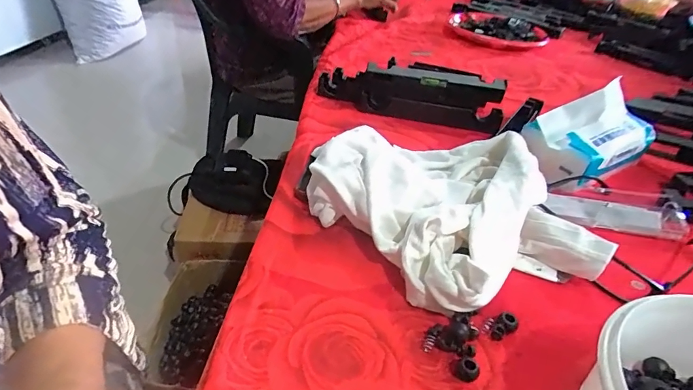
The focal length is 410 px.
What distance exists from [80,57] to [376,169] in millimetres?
1778

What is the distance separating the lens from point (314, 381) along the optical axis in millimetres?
266

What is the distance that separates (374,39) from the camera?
32.59 inches

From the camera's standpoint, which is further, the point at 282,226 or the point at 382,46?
the point at 382,46

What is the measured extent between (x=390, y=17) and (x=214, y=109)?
1.664 ft

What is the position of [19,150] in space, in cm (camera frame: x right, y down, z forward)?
(-18.4, -2.5, 22.9)

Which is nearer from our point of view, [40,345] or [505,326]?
[40,345]

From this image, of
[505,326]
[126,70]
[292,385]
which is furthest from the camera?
[126,70]

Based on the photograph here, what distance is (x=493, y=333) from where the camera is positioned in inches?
12.06

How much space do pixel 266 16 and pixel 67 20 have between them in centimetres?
128.6

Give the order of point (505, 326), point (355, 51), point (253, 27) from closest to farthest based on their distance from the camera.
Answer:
point (505, 326)
point (355, 51)
point (253, 27)

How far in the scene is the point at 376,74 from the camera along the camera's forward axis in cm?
58.6

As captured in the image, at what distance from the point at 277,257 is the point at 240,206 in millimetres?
533

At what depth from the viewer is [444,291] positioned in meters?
0.299

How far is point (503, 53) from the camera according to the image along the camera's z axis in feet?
2.623

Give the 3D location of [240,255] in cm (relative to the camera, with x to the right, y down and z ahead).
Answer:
(-19.7, 11.3, 75.7)

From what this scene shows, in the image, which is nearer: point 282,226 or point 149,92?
point 282,226

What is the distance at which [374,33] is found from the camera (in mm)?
854

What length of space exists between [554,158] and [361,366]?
0.335 metres

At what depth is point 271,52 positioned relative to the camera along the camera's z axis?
89.4cm

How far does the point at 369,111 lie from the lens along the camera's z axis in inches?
22.93

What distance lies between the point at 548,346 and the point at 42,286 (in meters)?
0.343

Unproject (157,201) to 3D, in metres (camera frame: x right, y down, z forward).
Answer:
(-0.479, 0.017, 1.030)
